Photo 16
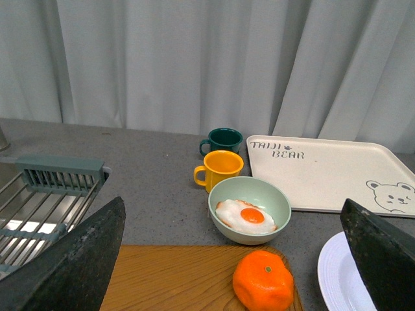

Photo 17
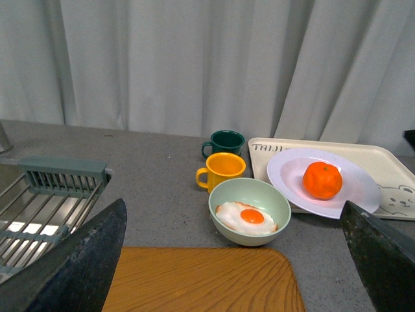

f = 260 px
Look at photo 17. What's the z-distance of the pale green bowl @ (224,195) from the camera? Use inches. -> 18.2 inches
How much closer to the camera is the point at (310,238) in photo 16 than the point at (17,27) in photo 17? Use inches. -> 6.1 inches
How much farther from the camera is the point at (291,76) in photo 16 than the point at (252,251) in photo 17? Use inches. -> 7.9 inches
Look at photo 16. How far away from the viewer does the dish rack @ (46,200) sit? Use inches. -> 22.5 inches
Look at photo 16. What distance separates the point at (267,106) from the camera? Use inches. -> 25.5 inches
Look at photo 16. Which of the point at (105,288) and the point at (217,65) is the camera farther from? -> the point at (217,65)
